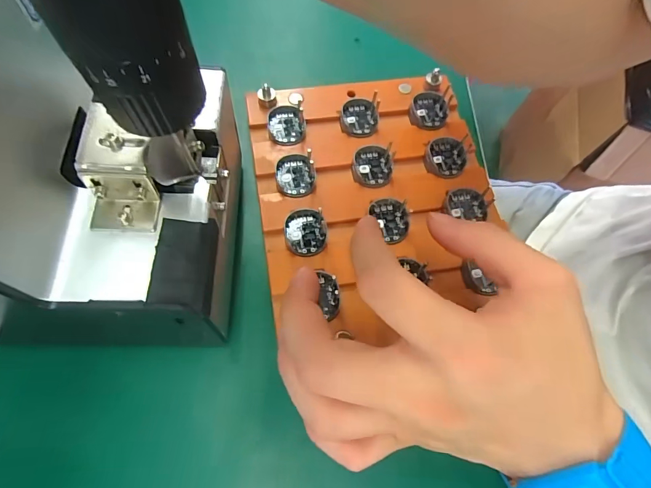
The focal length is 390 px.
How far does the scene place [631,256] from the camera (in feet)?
1.056

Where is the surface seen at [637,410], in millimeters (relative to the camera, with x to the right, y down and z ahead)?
(229, 123, 288)

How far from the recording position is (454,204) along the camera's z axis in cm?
24.5

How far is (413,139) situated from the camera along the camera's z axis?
0.268 m

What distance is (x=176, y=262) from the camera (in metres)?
0.153

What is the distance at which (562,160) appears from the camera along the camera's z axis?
782 mm

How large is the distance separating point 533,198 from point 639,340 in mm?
198

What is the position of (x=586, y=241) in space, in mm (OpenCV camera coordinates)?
(242, -3, 364)

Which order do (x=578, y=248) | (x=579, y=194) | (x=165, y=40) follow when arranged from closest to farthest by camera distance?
1. (x=165, y=40)
2. (x=578, y=248)
3. (x=579, y=194)

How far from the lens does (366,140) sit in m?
0.265

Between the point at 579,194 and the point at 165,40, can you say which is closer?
the point at 165,40

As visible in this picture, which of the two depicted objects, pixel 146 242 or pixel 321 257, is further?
pixel 321 257

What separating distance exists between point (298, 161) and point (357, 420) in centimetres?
15.9

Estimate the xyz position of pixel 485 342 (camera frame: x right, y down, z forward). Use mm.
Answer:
(59, 37, 145)

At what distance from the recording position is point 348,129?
0.266 metres

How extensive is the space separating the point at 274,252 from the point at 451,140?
0.465 ft

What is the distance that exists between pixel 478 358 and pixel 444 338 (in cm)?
1.4

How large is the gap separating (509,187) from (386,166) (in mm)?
271

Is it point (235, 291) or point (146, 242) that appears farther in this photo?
point (235, 291)

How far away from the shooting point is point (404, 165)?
10.35 inches

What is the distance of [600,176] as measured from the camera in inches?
29.09

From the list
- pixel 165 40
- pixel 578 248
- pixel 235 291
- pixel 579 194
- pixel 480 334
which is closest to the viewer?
pixel 165 40

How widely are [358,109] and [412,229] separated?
0.314 ft
